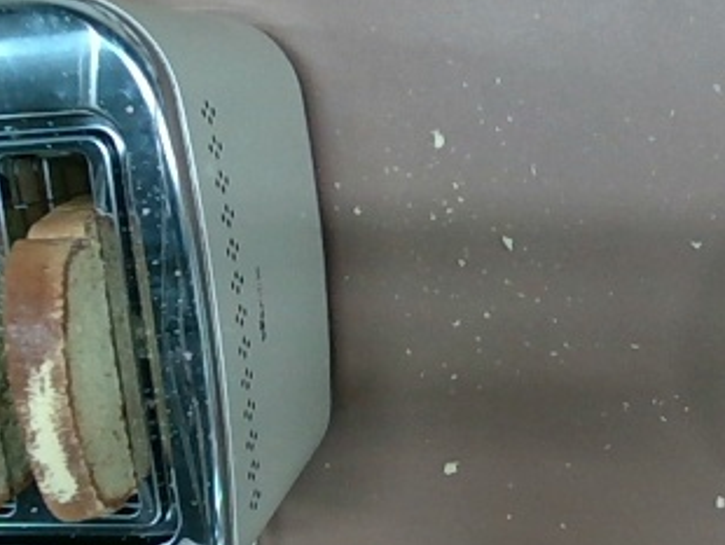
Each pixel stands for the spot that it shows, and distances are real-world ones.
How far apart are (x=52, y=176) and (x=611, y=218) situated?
0.273 meters

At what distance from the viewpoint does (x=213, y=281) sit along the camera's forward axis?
33.8 centimetres

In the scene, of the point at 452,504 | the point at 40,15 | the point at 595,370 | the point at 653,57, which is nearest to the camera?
the point at 40,15

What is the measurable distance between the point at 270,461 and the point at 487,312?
0.509 ft

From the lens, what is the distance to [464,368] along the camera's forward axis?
501 mm

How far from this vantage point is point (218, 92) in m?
0.362

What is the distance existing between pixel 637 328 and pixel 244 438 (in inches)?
8.93

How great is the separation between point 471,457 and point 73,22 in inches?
12.45

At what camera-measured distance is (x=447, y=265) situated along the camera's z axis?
490mm

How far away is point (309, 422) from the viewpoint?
45.9 centimetres

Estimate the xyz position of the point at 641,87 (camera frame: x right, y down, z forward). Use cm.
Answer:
(14.2, -9.3, 45.0)

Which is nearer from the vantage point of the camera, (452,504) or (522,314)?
(522,314)

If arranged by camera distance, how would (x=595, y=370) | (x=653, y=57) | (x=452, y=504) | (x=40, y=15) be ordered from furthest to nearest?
(x=452, y=504) → (x=595, y=370) → (x=653, y=57) → (x=40, y=15)

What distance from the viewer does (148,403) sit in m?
0.337

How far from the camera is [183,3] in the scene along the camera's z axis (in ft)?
1.607

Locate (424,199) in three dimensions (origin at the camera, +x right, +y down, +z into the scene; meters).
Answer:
(0.034, -0.039, 0.485)

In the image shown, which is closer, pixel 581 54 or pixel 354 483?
pixel 581 54

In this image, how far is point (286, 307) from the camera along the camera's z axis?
1.377 ft

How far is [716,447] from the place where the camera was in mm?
480

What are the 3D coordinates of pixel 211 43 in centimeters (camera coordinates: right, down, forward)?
(-6.1, -9.4, 37.9)

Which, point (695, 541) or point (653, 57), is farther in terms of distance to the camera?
point (695, 541)

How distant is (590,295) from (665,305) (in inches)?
1.57
